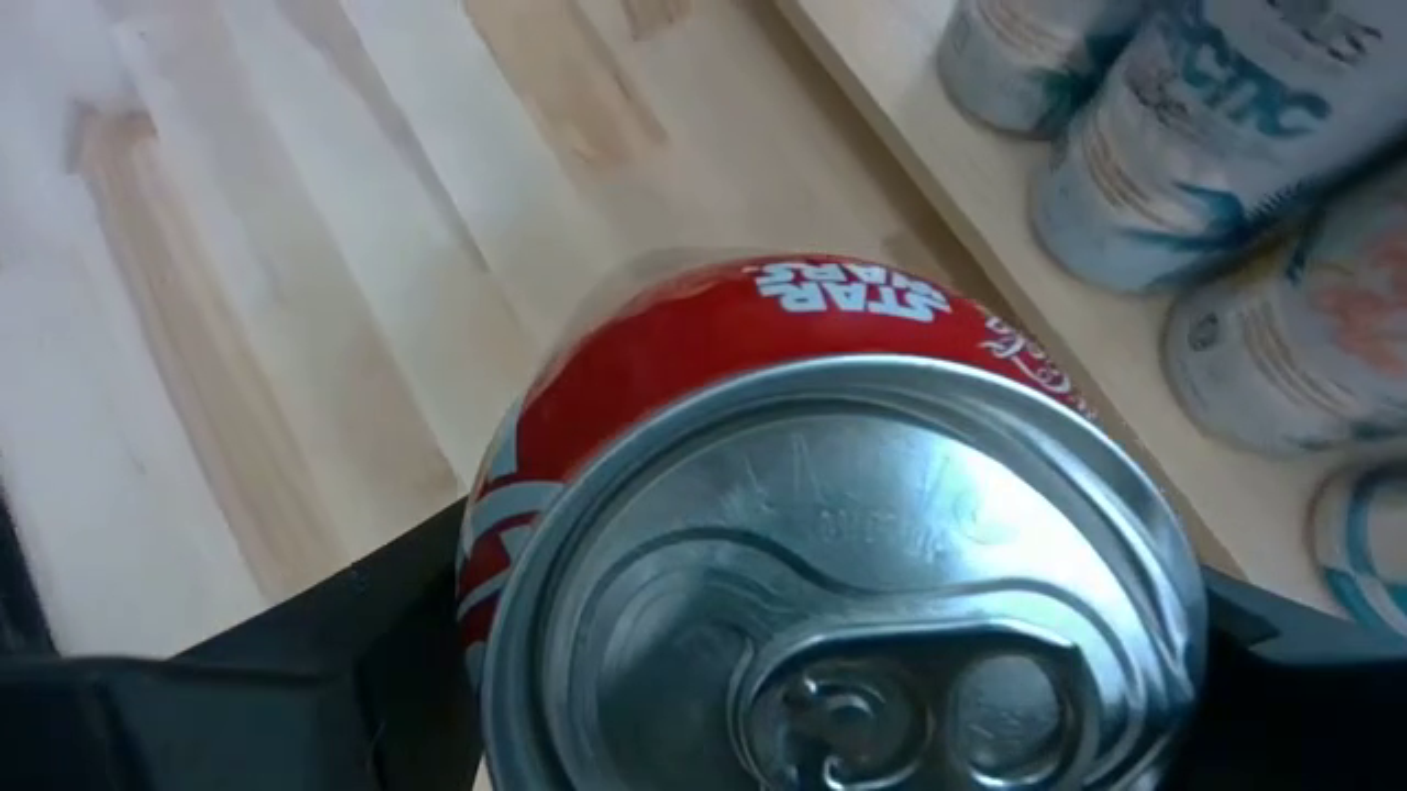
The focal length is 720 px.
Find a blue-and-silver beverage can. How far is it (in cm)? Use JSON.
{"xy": [1254, 95], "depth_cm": 13.9}
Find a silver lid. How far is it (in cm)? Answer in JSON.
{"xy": [851, 594], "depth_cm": 5.2}
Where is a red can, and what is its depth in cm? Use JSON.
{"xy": [750, 315], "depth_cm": 6.2}
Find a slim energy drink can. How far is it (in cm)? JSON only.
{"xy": [1287, 332], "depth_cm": 16.6}
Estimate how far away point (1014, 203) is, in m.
0.228
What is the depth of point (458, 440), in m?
0.255
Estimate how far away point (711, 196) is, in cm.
27.8
